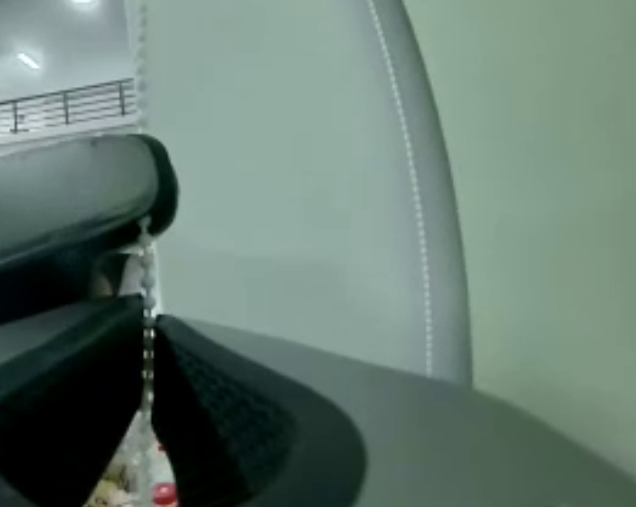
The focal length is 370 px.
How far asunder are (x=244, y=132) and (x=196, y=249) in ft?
0.305

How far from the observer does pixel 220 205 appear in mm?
261

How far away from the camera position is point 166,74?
0.237m

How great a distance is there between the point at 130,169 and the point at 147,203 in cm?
1.0

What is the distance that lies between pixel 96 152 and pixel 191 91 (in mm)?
194

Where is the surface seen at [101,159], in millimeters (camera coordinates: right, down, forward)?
(-53, -22, 79)

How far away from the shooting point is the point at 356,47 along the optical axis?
0.923 feet

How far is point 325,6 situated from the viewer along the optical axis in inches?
10.62

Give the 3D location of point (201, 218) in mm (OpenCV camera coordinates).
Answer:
(-81, -23, 257)

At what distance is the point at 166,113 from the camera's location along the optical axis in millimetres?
240

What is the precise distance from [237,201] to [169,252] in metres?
0.062

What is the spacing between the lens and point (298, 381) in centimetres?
8.6

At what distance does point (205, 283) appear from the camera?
263 millimetres

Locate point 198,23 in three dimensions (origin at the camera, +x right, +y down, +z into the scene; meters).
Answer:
(-0.081, -0.177, 0.239)

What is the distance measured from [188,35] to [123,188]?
0.725 ft

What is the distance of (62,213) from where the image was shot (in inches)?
2.94

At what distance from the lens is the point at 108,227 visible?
8.2 centimetres
